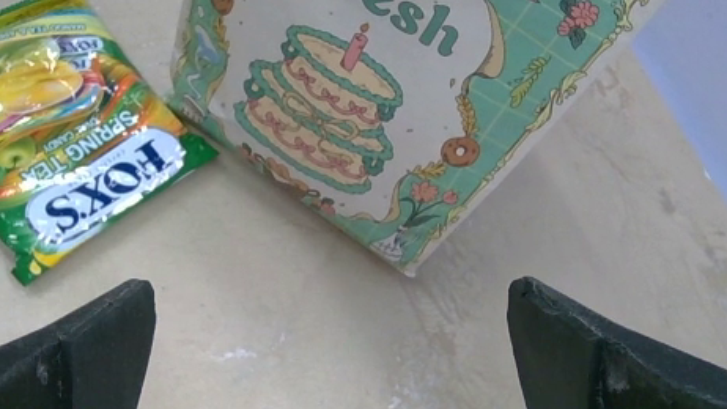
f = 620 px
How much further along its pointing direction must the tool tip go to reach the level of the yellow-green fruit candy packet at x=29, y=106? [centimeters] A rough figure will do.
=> 20 cm
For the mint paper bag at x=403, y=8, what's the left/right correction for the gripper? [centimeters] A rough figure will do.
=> Right by 3 cm
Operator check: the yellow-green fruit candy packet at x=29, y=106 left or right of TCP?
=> Left
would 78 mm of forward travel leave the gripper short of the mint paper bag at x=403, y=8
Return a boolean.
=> True
